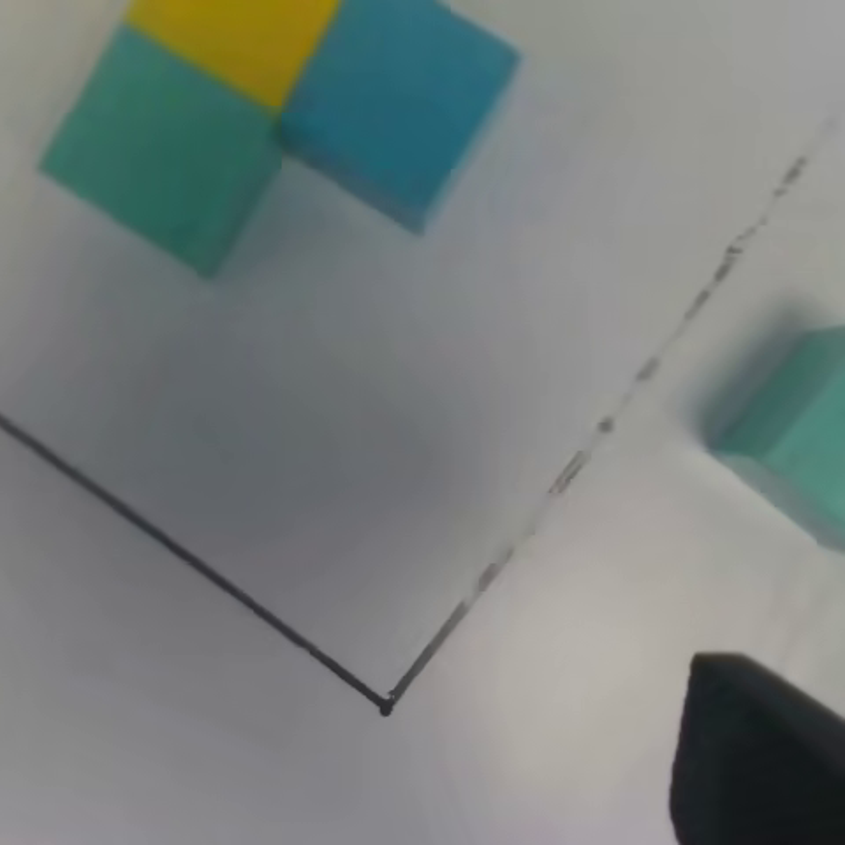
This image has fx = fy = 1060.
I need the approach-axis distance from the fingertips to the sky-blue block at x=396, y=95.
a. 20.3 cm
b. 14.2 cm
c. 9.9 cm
b
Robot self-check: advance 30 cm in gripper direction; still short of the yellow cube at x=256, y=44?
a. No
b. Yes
a
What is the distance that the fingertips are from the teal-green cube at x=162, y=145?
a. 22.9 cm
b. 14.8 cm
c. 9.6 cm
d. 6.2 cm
b
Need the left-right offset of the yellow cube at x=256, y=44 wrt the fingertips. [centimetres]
left: 1.0 cm
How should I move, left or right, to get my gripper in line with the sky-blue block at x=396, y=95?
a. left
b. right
b
